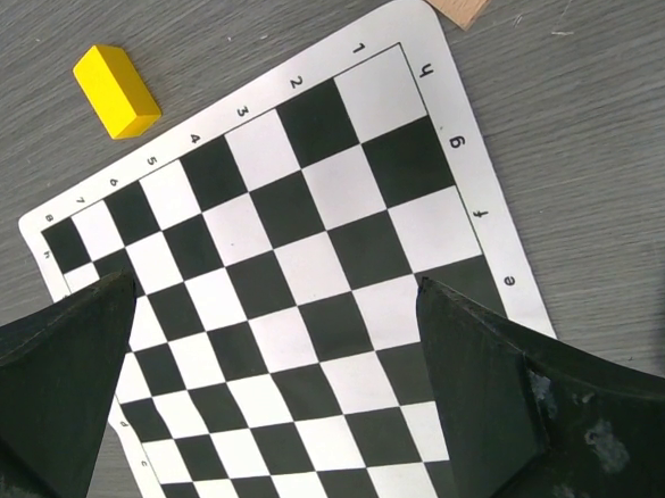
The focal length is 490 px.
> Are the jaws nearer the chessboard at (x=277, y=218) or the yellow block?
The chessboard.
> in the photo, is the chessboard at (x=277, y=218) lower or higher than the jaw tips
Higher.
